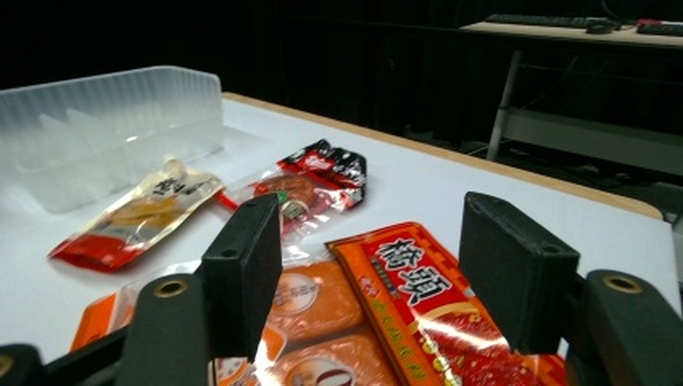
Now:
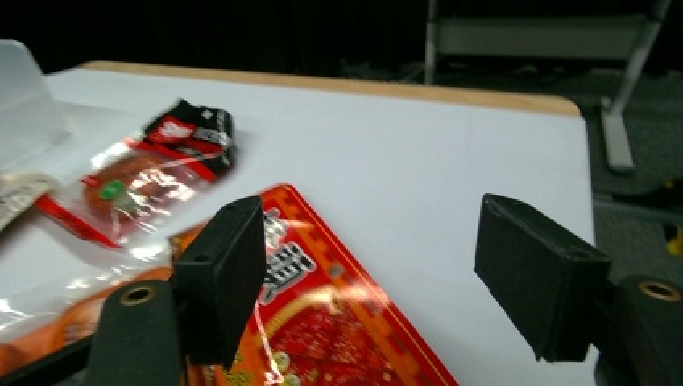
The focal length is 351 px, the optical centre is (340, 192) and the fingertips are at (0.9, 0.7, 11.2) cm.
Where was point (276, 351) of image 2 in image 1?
[428, 340]
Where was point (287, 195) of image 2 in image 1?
[418, 231]
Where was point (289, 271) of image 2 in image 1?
[429, 285]
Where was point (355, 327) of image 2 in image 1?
[493, 333]
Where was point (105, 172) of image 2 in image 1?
[271, 183]
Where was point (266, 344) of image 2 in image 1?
[419, 333]
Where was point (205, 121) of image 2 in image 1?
[343, 160]
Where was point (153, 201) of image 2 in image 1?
[308, 213]
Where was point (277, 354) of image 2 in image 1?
[429, 342]
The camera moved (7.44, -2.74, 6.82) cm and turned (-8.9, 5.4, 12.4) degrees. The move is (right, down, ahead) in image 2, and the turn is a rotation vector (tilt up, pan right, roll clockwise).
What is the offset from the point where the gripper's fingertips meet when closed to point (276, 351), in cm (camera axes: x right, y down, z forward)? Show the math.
Match in image 1: (428, 340)
Lens distortion: small
Corrected for the turn = (428, 340) rotated by (8.9, -5.4, -12.4) degrees = (412, 260)
Disparity in x = 412 - 276 = 136 px
Pixels from centre = 412 - 340 = 72 px
Depth = (focal length * move right - pixels from centre * move ahead) / disparity = (351 * 7.44 - 72 * 6.82) / 136 = (2611.44 - 491.04) / 136 = 2120.4 / 136 = 15.6 cm
Right of the camera = (x - centre x) * depth / focal length = (276 - 340) * 15.6 / 351 = -2.8 cm
Down from the camera = (y - centre y) * depth / focal length = (351 - 192) * 15.6 / 351 = 7.1 cm
From the fingertips = (right, down, depth) - fingertips = (-2.8, 7.1, 15.6) - (0.9, 0.7, 11.2) = (-3.7, 6.4, 4.4) cm
Would closing now pinch that exact spot? no
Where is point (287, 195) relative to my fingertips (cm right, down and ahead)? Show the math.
Match in image 1: (418, 231)
Lens distortion: small
Corrected for the turn = (418, 231) rotated by (8.9, -5.4, -12.4) degrees = (385, 163)
Disparity in x = 385 - 287 = 98 px
Pixels from centre = 385 - 340 = 45 px
Depth = (focal length * move right - pixels from centre * move ahead) / disparity = (351 * 7.44 - 45 * 6.82) / 98 = (2611.44 - 306.9) / 98 = 2304.54 / 98 = 23.5 cm
Right of the camera = (x - centre x) * depth / focal length = (287 - 340) * 23.5 / 351 = -3.5 cm
Down from the camera = (y - centre y) * depth / focal length = (195 - 192) * 23.5 / 351 = 0.2 cm
From the fingertips = (right, down, depth) - fingertips = (-3.5, 0.2, 23.5) - (0.9, 0.7, 11.2) = (-4.4, -0.5, 12.3) cm
Would closing now pinch that exact spot? no
